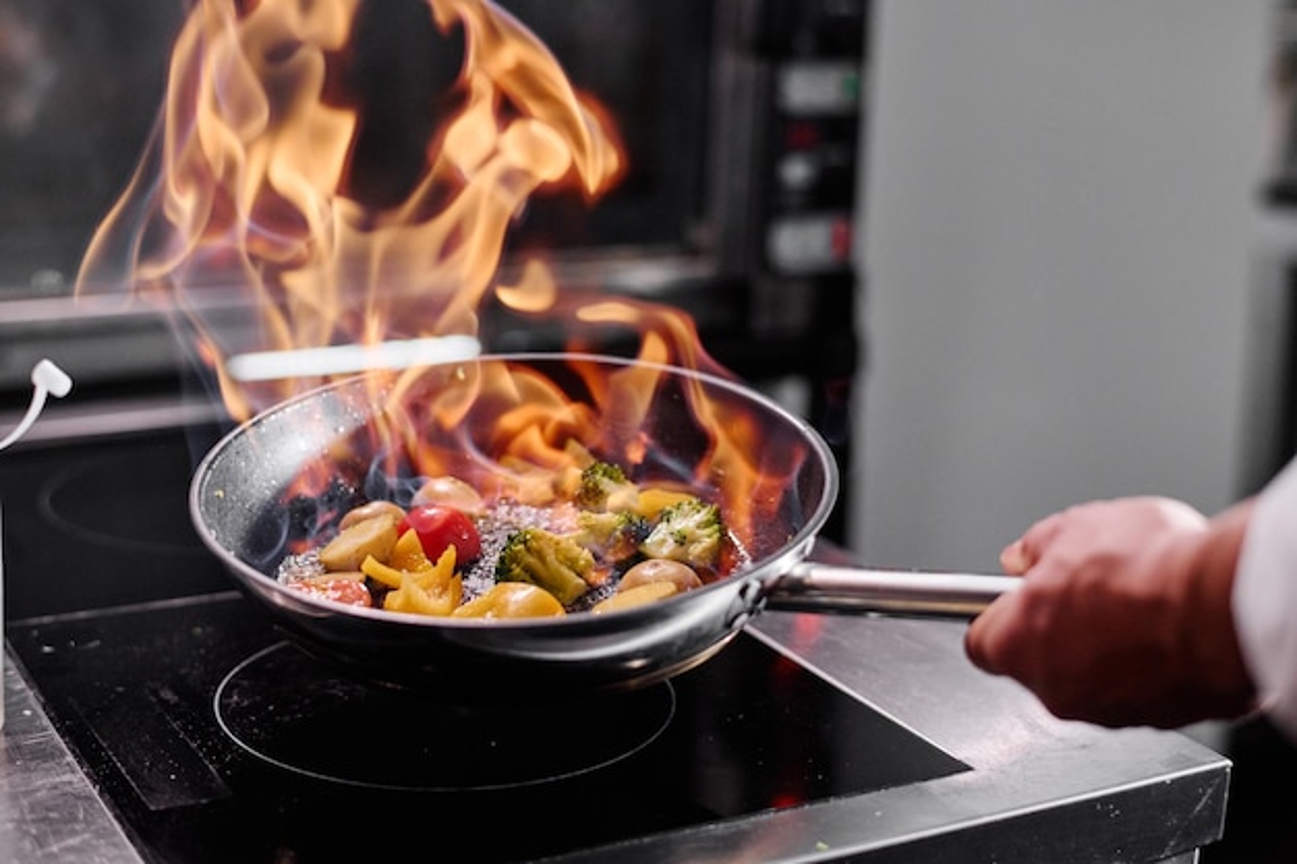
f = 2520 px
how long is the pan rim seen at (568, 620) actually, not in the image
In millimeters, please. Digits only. 268
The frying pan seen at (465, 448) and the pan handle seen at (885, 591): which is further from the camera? frying pan
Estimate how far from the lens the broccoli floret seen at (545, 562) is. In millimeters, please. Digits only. 1126
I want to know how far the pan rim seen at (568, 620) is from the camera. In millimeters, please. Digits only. 1002
